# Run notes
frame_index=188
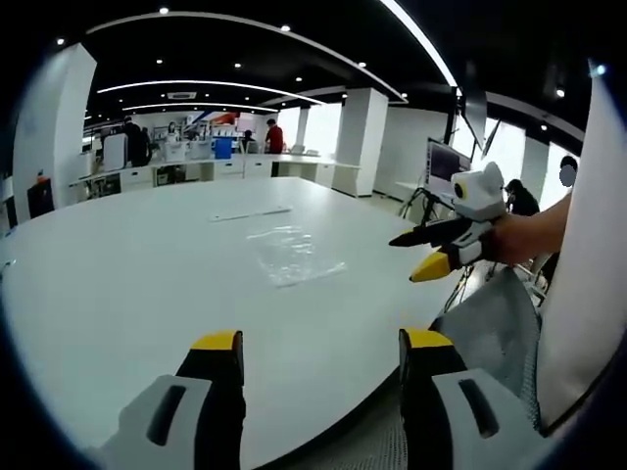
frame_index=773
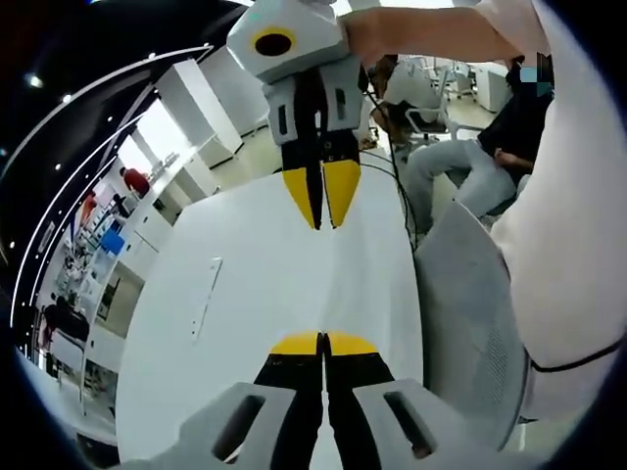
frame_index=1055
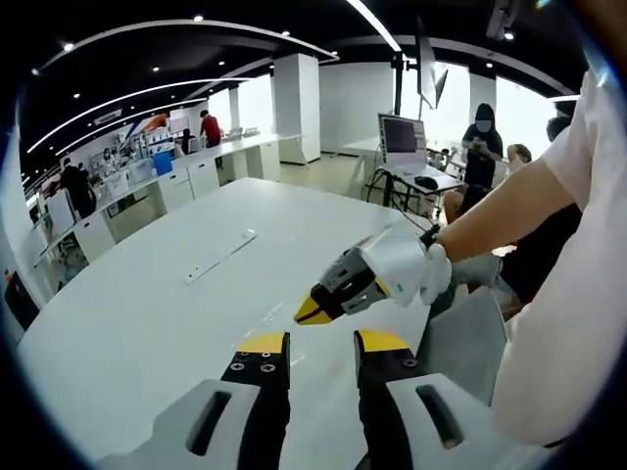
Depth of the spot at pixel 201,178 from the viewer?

Around 220.0 centimeters

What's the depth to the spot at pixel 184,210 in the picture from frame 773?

Around 109.4 centimeters

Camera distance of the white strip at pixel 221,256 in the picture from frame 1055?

Around 59.6 centimeters

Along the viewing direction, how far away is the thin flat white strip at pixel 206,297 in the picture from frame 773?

Around 56.2 centimeters

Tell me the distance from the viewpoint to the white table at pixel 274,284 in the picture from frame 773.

Around 50.6 centimeters

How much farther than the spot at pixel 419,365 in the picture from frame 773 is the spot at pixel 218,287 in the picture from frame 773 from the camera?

Around 29.1 centimeters

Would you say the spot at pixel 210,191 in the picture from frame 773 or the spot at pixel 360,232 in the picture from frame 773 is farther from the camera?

The spot at pixel 210,191 in the picture from frame 773

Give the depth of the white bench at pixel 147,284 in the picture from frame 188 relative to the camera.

Around 27.1 centimeters

